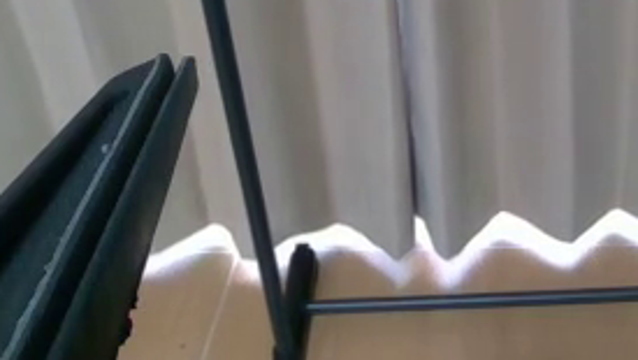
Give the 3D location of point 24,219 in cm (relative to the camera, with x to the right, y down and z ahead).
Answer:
(-5.5, 0.7, 15.1)

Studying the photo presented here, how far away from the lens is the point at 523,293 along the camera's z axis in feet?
3.524

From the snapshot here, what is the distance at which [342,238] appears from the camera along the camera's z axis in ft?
3.911

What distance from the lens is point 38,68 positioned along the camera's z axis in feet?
3.565

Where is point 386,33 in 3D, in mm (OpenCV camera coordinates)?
(86, -183, 922)

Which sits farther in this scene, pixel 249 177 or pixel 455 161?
pixel 455 161

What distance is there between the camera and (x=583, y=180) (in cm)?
103.0

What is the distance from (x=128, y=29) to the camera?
39.95 inches

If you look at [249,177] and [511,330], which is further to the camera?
[511,330]

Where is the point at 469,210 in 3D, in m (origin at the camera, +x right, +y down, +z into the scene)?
(0.225, 0.042, 1.100)

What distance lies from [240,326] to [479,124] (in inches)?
17.62

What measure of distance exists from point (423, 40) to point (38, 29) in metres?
0.511

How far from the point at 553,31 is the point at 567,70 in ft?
0.194

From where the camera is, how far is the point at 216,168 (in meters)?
1.139

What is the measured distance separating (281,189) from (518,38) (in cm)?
41.7

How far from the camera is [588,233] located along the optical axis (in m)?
1.097

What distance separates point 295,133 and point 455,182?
23.6 centimetres

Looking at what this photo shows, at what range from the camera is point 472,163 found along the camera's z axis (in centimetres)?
105.1

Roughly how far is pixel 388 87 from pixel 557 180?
0.920 feet

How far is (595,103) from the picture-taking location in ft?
3.138
